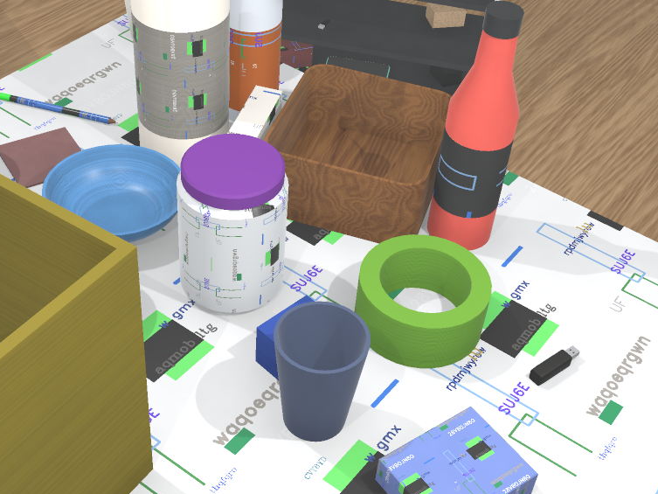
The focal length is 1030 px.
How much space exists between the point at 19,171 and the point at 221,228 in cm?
28.5

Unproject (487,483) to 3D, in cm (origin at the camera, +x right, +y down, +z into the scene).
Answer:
(11.2, 16.7, 72.7)

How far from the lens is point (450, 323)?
80.9 cm

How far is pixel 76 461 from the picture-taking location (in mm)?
644

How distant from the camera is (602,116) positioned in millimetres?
2421

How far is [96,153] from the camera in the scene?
961 mm

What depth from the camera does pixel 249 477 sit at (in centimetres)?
74.8

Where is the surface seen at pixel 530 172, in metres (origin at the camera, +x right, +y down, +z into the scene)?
(0.440, -0.162, 2.243)

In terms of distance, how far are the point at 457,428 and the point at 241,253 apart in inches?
8.48

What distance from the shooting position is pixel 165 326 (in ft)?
2.788

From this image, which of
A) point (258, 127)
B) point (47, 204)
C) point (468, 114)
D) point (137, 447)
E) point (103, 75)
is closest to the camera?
point (47, 204)

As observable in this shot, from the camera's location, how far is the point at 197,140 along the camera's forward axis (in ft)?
3.202

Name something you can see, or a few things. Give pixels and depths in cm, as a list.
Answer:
- bottle (478, 135): 85.7 cm
- plug (553, 365): 83.3 cm
- pen (56, 108): 104.9 cm
- bin (363, 142): 105.0 cm

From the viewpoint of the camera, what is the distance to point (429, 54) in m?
2.262

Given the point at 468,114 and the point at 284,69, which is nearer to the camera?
the point at 468,114

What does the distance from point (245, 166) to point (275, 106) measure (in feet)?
0.592

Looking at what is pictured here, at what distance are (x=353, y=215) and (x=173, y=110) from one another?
0.632 ft
